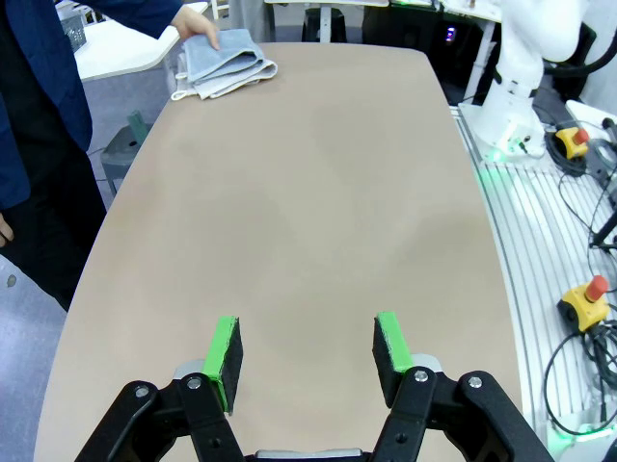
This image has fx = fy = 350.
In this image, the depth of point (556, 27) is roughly 462 mm.
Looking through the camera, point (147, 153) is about 587 mm away.
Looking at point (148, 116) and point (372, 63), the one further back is point (148, 116).
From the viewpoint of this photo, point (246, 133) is 603 mm away.
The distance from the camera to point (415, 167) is 547 mm.
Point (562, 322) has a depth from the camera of 524 mm.
